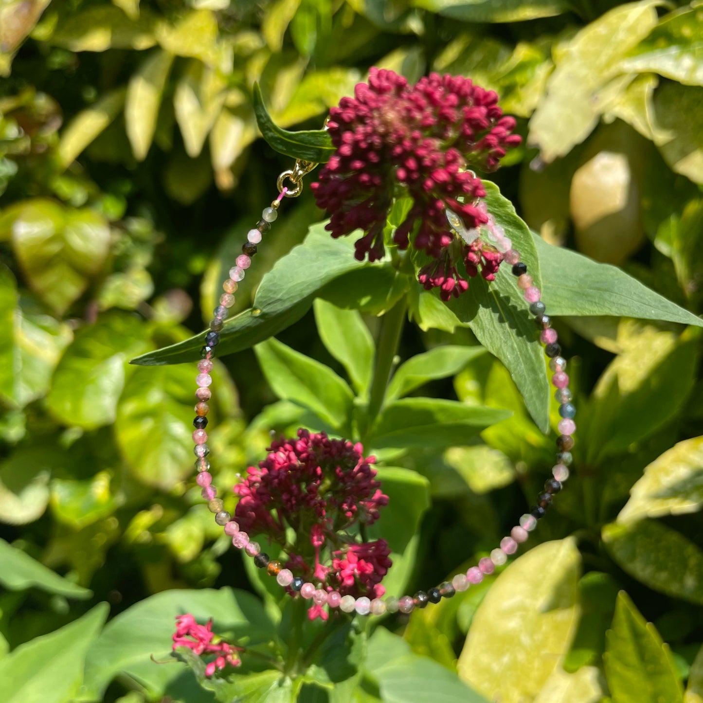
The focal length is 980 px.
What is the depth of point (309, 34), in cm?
23.4
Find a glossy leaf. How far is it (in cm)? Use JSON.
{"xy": [156, 634], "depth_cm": 18.9}
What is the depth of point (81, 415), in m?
0.24
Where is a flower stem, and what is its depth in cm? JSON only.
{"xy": [385, 356], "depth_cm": 16.5}
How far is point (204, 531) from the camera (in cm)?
25.1
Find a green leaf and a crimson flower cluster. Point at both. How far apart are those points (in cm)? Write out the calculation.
Green leaf: pixel (509, 314), depth ≈ 14.3 cm
Crimson flower cluster: pixel (416, 163), depth ≈ 12.8 cm
Offset across the image ≈ 2.4 cm
Depth offset = 14.3 − 12.8 = 1.5 cm
Total distance = √(offset across the image² + depth offset²) = √(2.4² + 1.5²) = 2.8 cm
